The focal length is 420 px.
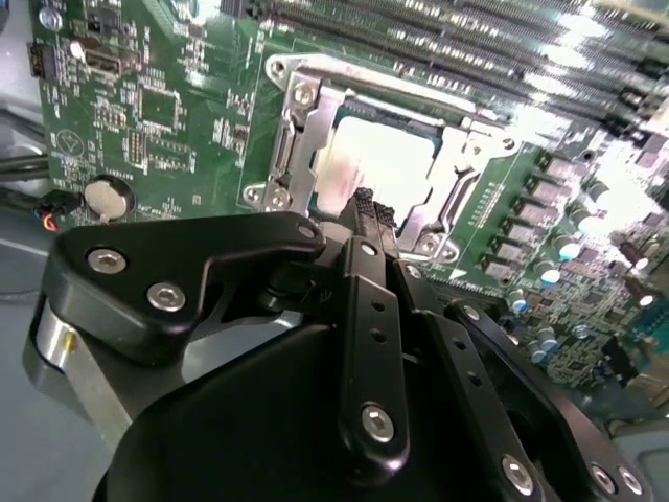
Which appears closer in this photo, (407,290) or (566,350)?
(407,290)

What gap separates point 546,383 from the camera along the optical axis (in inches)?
3.94

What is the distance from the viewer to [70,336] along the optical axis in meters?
0.07

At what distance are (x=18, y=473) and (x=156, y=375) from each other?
111 mm

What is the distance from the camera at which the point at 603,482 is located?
0.07 meters

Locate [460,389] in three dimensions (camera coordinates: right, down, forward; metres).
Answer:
(0.024, 0.026, 0.078)

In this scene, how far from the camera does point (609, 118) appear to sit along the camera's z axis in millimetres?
150

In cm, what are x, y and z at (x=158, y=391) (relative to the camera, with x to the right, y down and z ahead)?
(-2.8, 2.3, 6.7)

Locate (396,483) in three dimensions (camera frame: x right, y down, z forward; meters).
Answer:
(0.010, 0.036, 0.063)

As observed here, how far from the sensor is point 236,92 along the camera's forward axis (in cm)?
16.3

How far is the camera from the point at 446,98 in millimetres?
155

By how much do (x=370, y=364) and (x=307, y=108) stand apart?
115 mm

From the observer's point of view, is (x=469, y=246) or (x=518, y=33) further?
(x=469, y=246)

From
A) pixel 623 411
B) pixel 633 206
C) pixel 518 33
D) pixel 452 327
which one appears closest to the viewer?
pixel 452 327

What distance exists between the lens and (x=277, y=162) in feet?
0.56

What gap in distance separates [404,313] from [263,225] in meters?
0.04

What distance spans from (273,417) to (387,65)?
13.0 centimetres

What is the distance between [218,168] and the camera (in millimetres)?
183

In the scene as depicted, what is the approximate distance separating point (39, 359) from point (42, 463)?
0.303 feet

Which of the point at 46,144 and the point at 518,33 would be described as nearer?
the point at 518,33

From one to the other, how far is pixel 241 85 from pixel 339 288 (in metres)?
0.10

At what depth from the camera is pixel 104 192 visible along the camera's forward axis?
0.19 m

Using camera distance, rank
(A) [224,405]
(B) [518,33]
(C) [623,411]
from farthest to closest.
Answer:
1. (C) [623,411]
2. (B) [518,33]
3. (A) [224,405]
